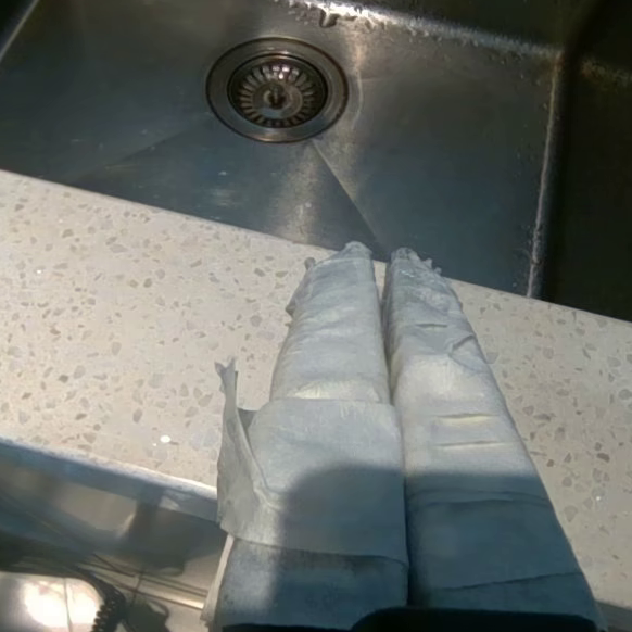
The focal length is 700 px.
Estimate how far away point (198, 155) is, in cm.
55.3
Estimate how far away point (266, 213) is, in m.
0.530
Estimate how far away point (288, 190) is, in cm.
53.9
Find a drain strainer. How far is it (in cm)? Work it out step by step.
Location: (277, 85)
Endpoints: (207, 90), (345, 90)
Size in pixels = 345 - 207 = 138 px
True size ≈ 11.6 cm
Depth = focal length × true size / size in pixels = 700 × 11.6 / 138 = 58.8 cm
